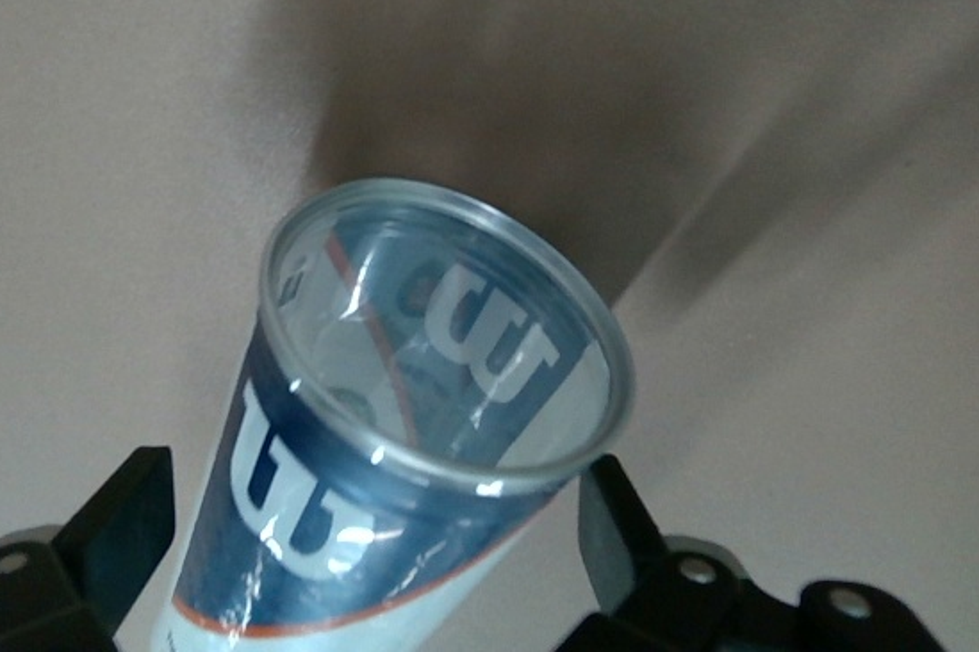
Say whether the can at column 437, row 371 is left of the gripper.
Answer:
No.
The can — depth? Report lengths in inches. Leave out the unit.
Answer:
6.2
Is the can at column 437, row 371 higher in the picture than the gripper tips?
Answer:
Yes.
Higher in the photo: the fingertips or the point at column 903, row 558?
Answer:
The fingertips.
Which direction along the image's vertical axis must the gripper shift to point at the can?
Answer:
up
